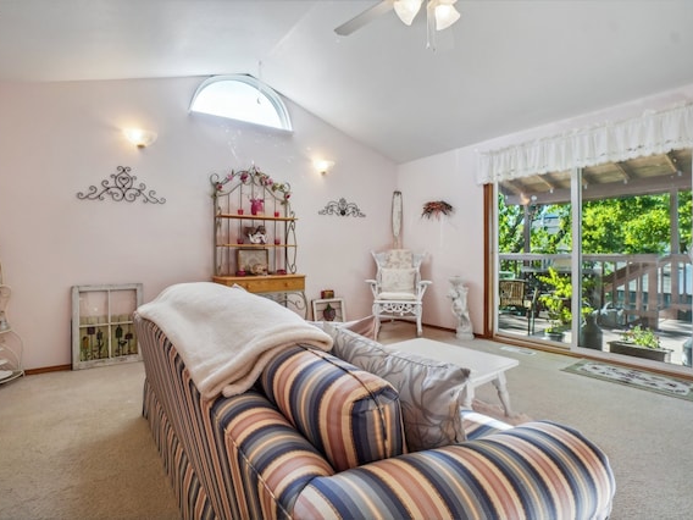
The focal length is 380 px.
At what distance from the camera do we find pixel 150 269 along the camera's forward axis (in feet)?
11.6

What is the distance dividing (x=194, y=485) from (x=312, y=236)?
3.51 meters

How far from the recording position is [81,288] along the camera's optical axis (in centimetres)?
319

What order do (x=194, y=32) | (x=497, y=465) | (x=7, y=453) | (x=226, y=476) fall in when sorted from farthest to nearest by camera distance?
(x=194, y=32) → (x=7, y=453) → (x=226, y=476) → (x=497, y=465)

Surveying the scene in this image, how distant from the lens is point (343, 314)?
15.6ft

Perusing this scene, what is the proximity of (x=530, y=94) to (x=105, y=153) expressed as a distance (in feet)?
12.5

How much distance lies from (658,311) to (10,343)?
5367 mm

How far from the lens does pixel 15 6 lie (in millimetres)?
1978

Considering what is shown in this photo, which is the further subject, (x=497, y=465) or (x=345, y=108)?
(x=345, y=108)

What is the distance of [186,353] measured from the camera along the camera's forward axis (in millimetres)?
1090

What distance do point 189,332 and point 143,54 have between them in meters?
2.77

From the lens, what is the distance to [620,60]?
285 cm

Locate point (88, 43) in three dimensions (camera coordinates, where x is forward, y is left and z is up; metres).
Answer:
(2.55, 1.79, 1.50)

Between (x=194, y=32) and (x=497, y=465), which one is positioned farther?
(x=194, y=32)

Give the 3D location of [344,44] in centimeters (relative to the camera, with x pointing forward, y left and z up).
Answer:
(326, 2, 186)

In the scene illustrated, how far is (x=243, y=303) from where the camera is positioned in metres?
1.16

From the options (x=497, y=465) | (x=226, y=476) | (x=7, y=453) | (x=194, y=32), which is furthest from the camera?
(x=194, y=32)

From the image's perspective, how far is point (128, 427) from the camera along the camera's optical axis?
2089 millimetres

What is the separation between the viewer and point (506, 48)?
297 cm

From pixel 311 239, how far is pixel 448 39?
9.00 ft

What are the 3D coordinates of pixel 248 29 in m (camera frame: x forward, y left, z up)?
(2.98, 0.79, 1.83)

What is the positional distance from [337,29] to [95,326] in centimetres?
309

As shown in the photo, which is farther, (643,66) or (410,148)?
(410,148)
